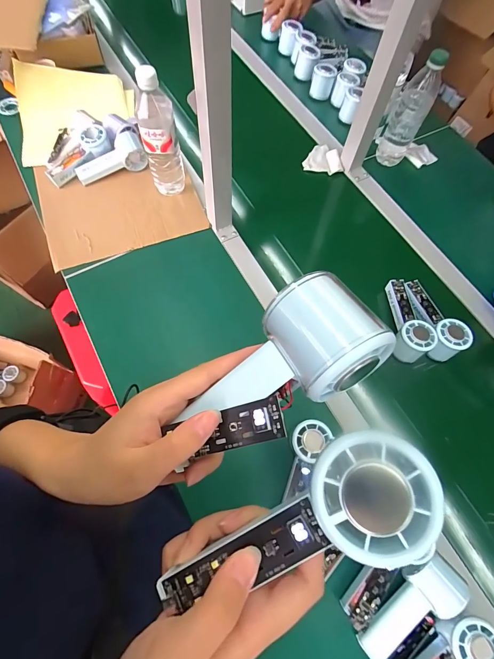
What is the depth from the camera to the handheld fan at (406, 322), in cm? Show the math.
Edges: (400, 279), (411, 363)
Actual size across the view: about 14.8 cm
Apparent size = sqrt((411 - 400)^2 + (363 - 279)^2) = 85 px
Focal length: about 330 px
Depth = focal length * actual size / apparent size = 330 * 14.8 / 85 = 57.5 cm
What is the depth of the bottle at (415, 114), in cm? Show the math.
Edges: (441, 48), (383, 166)
Actual size across the view: about 26.4 cm
Apparent size = sqrt((441 - 383)^2 + (166 - 48)^2) = 131 px
Depth = focal length * actual size / apparent size = 330 * 26.4 / 131 = 66.5 cm
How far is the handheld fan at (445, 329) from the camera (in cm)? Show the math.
Edges: (417, 279), (444, 361)
Actual size across the view: about 14.9 cm
Apparent size = sqrt((444 - 417)^2 + (361 - 279)^2) = 86 px
Depth = focal length * actual size / apparent size = 330 * 14.9 / 86 = 57.2 cm
